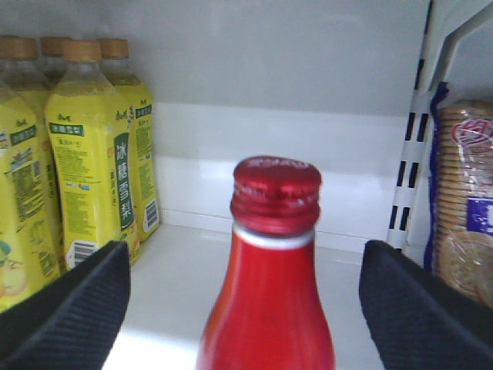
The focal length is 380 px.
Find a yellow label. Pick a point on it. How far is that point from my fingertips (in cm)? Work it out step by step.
Where the fingertips would meet: pixel (247, 268), depth ≈ 12.0 cm
Yellow label: pixel (137, 95), depth ≈ 39.9 cm
Ahead = object depth - fingertip depth = 39.9 - 12.0 = 27.9 cm
Right of the fingertips ≈ -11.4 cm
Down from the fingertips ≈ -11.1 cm
Total distance = √(ahead² + right² + down²) = √(27.9² + (-11.4)² + (-11.1)²) = 32.1 cm
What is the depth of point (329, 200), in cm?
41.4
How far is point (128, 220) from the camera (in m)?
0.376
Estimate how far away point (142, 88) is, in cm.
41.7
